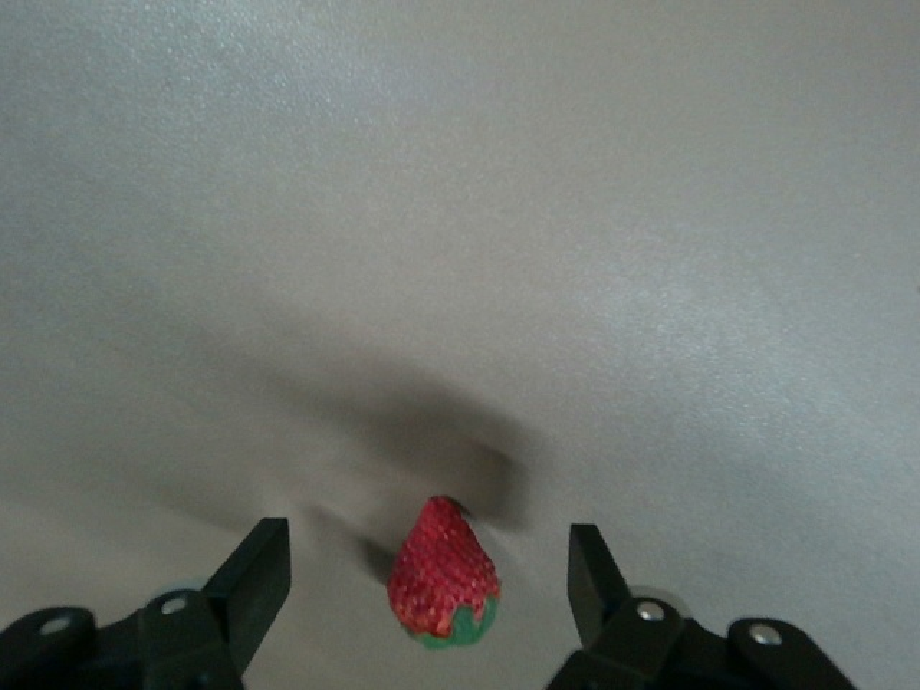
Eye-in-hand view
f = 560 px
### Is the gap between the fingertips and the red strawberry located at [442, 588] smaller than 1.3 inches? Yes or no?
yes

